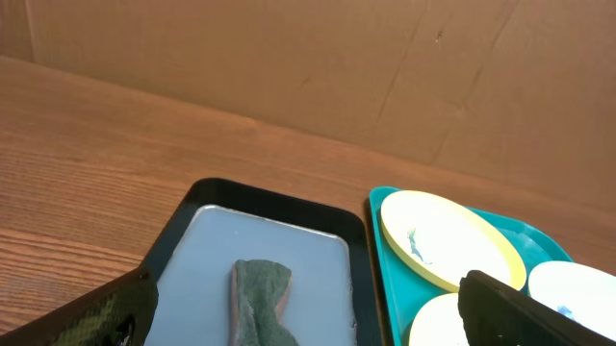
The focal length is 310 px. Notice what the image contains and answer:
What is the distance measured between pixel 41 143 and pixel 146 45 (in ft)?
0.848

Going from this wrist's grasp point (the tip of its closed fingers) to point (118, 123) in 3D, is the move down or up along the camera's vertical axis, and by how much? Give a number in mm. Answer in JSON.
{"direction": "up", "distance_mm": 109}

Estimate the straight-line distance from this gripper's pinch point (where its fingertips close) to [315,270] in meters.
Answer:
0.226

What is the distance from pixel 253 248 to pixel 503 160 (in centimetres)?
57.8

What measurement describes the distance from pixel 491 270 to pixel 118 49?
0.678m

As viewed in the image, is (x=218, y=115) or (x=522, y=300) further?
(x=218, y=115)

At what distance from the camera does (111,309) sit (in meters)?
0.074

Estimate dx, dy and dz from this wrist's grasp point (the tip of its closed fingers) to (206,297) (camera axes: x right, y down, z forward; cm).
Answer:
(-8.3, 6.8, 16.1)

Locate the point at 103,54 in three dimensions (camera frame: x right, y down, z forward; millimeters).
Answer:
(-367, -215, 553)

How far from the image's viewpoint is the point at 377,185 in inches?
19.98

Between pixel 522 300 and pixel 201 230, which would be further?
pixel 201 230

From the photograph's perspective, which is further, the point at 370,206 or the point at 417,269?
the point at 370,206

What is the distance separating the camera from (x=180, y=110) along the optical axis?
55.0cm

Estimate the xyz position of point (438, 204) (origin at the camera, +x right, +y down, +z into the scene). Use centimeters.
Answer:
(20.0, 4.6, 48.2)

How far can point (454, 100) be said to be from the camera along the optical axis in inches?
23.04

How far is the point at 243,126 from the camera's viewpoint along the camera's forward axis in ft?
1.840

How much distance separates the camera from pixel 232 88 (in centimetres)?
58.1

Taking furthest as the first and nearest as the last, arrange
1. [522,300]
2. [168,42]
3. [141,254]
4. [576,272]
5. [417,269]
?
[168,42]
[576,272]
[417,269]
[141,254]
[522,300]

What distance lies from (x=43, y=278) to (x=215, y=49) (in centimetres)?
43.2

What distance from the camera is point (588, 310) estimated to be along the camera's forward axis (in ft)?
1.193

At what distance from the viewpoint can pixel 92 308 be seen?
68mm

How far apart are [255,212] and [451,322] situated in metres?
0.225

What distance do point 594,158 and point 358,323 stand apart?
0.680 meters

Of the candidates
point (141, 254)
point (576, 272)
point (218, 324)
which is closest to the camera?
point (218, 324)

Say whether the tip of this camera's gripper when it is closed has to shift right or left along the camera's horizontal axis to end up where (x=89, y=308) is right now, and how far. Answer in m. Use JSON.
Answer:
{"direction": "left", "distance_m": 0.047}

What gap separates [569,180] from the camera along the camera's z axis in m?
0.667

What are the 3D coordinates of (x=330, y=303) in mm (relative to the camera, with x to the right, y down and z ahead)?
(20, 118, 285)
